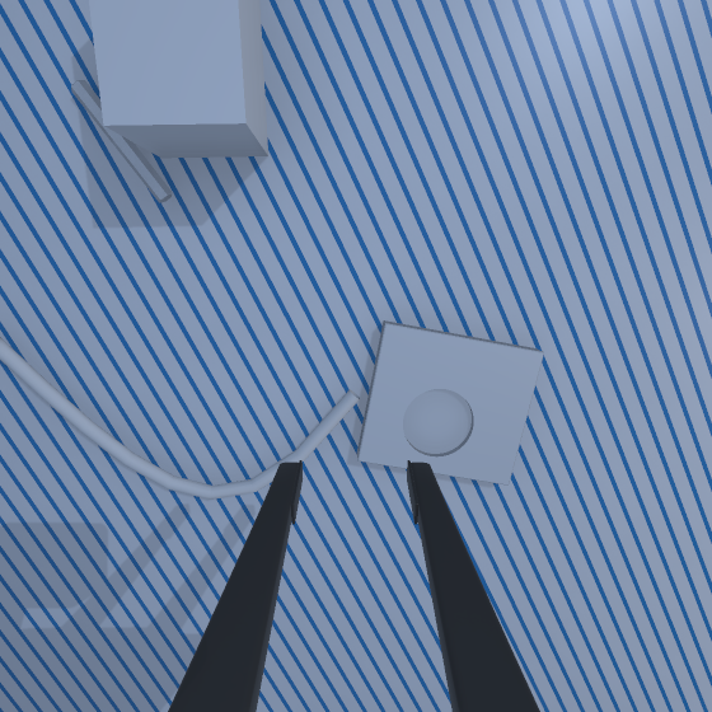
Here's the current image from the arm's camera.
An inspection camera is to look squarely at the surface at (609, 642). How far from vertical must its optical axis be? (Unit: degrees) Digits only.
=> 0
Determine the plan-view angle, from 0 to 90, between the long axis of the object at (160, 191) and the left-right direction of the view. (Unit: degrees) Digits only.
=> 54
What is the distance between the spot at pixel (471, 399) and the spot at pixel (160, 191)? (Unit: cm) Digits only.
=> 17
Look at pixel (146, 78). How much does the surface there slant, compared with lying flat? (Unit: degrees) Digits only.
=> 0
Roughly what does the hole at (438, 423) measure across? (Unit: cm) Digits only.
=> 3
